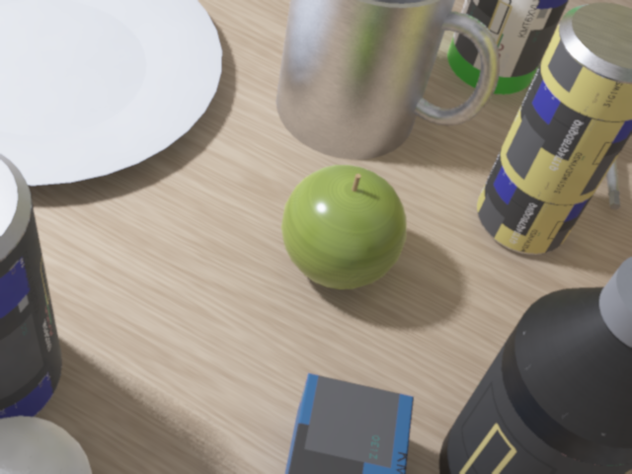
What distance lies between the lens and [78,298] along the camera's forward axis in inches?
16.05

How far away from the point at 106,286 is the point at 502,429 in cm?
20.5

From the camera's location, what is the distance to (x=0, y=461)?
11.75 inches

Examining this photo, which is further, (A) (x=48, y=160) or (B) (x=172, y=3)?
(B) (x=172, y=3)

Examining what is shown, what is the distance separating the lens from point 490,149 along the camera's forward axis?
51.0 cm

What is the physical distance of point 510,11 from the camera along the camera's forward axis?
0.493 m

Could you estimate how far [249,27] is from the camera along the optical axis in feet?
1.793

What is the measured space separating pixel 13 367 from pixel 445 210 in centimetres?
25.1

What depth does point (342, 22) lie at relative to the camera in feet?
1.363

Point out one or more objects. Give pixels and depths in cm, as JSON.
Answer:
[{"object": "can", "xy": [563, 132], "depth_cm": 39.1}]

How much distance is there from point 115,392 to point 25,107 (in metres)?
0.184

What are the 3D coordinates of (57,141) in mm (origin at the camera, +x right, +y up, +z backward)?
(-139, 51, -456)

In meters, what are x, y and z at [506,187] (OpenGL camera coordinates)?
(0.098, 0.026, -0.437)

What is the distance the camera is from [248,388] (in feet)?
1.286

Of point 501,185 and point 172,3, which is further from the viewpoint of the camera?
point 172,3

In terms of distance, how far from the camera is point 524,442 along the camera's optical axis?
0.305 m

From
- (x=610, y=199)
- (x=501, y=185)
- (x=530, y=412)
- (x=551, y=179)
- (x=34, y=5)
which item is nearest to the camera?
(x=530, y=412)

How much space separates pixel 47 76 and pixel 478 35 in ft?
0.805
